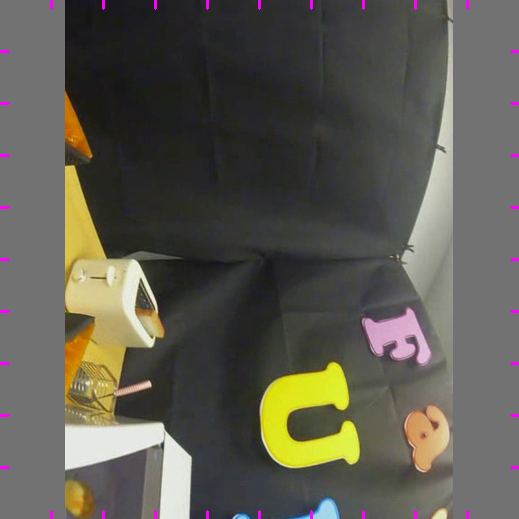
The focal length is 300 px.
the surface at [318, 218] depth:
1044 mm.
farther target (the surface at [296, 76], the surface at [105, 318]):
The surface at [296, 76].
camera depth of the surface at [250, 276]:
1112 mm.
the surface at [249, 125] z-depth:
788 mm.
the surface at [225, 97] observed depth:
721 mm.
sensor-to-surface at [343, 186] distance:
974 mm.
